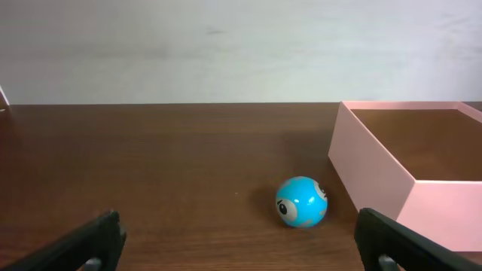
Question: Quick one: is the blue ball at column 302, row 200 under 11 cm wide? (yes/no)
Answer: Yes

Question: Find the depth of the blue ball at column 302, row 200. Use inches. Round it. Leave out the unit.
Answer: 10

